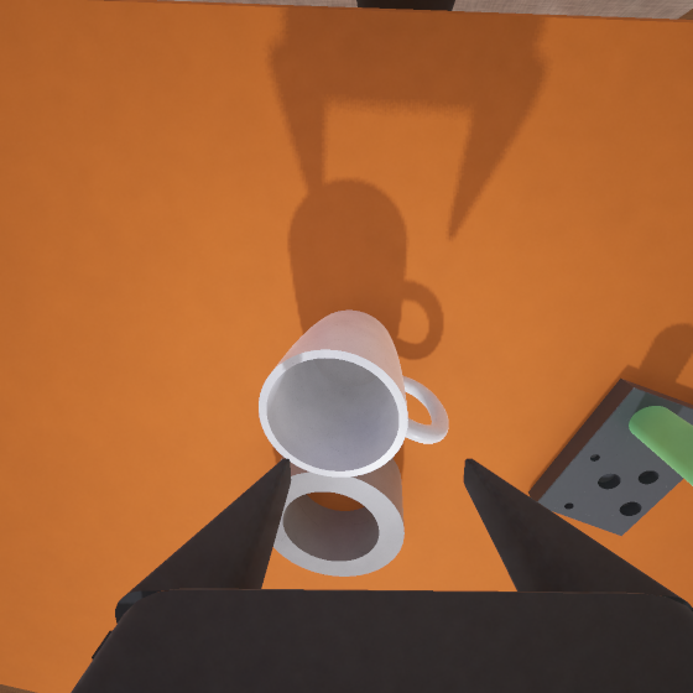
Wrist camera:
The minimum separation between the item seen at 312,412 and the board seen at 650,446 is 4.7 inches.
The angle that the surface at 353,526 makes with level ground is 90 degrees.
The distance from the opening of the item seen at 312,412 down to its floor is 3.3 inches.
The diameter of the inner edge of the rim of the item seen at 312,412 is 2.7 inches.
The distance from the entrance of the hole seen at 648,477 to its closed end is 0.3 inches.
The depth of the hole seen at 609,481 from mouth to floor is 0.3 inches.
